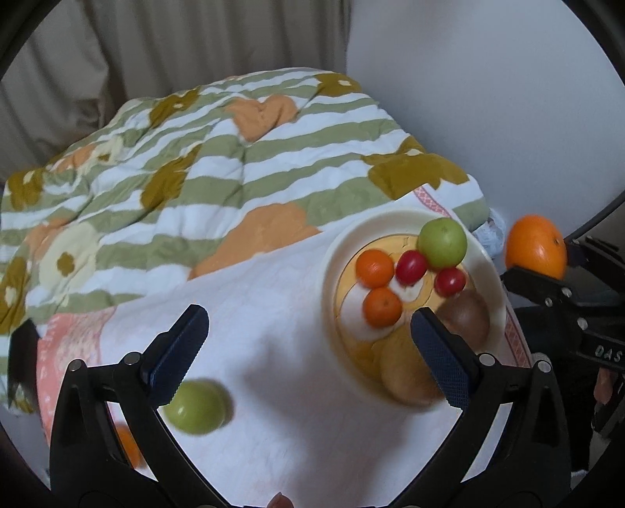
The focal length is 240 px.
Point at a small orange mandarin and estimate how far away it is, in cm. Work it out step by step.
Pixel: (374, 268)
Edge pixels: (355, 270), (394, 268)
Size in the image = √((394 - 355)² + (270 - 268)²) = 39 px
True size ≈ 3.5 cm
Distance = focal length · true size / size in the image = 240 · 3.5 / 39 = 21.5 cm
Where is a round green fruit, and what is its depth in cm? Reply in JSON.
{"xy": [195, 406], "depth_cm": 13.1}
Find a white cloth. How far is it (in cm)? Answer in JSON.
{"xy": [281, 351], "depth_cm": 19.8}
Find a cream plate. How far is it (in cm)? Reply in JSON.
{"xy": [494, 289], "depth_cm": 19.8}
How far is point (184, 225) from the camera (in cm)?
42.7
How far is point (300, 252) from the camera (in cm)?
26.8
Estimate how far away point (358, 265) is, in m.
0.21
